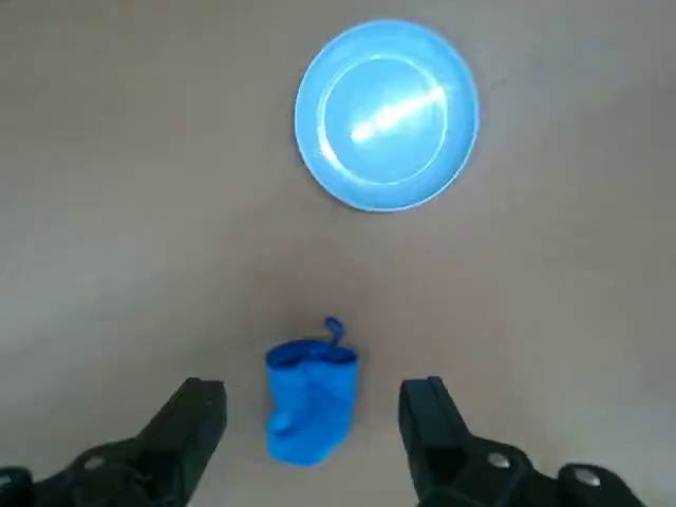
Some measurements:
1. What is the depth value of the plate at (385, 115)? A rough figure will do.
It's 0.45 m away.
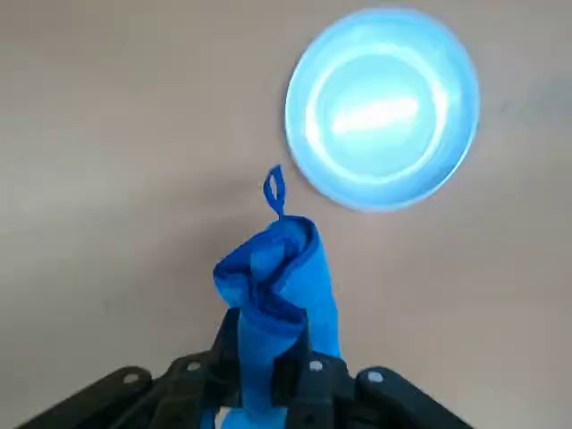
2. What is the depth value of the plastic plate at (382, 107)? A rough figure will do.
It's 0.36 m away.
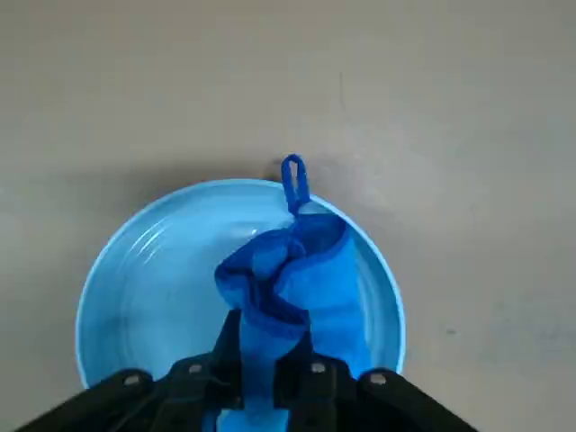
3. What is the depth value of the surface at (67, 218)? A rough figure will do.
It's 0.22 m away.
